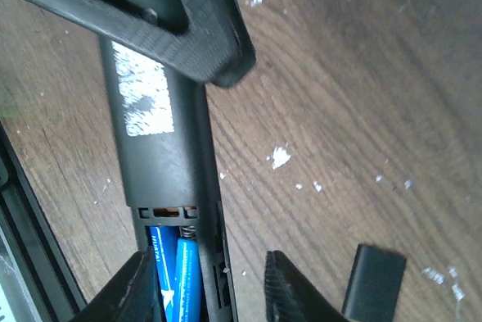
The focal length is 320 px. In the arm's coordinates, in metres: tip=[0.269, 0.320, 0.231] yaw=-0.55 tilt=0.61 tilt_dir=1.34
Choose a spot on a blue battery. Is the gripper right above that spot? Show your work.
Blue battery: pixel (188, 286)
Spot straight below the gripper: (238, 255)
Error right in the picture: about -0.017 m
Error up in the picture: about -0.010 m
Picture right, in the arm's axes = (cos(yaw), sin(yaw)) = (cos(-0.55), sin(-0.55)) = (0.853, -0.523)
Picture up, in the arm's axes = (-sin(yaw), cos(yaw)) = (0.523, 0.853)
Move = error right * picture right + error up * picture up = -0.017 * (0.853, -0.523) + (-0.010) * (0.523, 0.853) = (-0.020, 0.000) m
Goal = tip + move = (0.269, 0.320) + (-0.020, 0.000) = (0.249, 0.320) m
Length of the move = sqrt((-0.020)^2 + 0.000^2) = 0.02000 m
Lined up (within 0.02 m)? 0.02000 >= 0.02, so no
